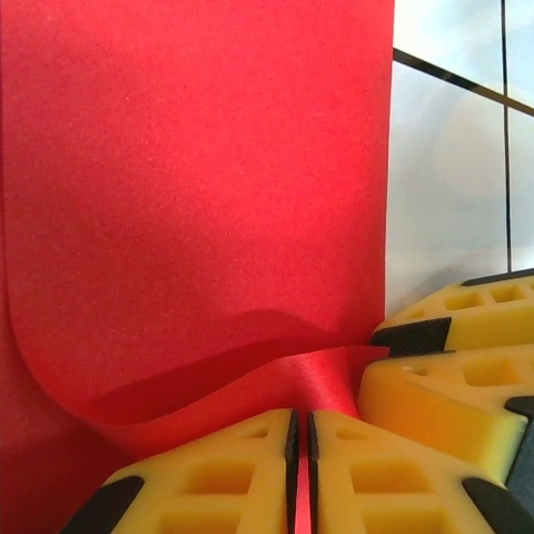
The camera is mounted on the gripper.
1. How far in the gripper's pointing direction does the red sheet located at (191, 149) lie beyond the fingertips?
0.020 m
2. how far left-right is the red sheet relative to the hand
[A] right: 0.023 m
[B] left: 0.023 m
B
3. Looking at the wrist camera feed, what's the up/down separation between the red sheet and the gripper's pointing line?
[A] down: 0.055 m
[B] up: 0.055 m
B
